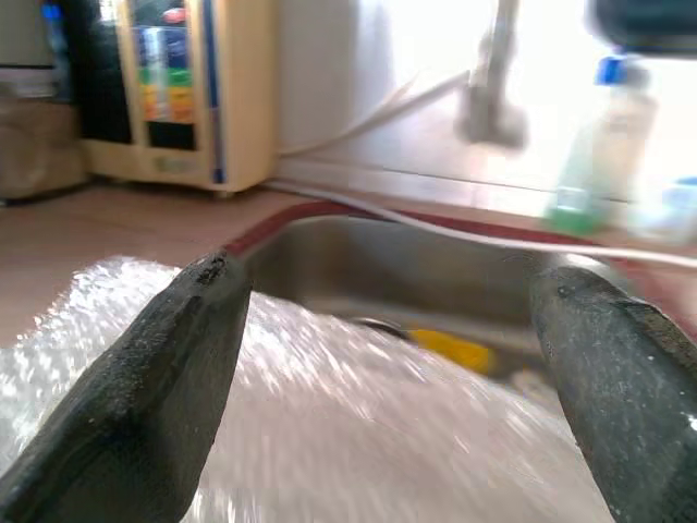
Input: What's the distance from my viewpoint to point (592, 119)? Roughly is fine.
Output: 19 in from the camera.
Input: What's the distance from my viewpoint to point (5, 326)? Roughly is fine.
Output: 11 in from the camera.
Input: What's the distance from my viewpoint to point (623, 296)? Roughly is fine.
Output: 3 in from the camera.
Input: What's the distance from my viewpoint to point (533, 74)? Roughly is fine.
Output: 21 in from the camera.
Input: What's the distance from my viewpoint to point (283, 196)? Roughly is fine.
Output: 24 in from the camera.
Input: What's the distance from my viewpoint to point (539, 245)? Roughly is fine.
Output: 20 in from the camera.
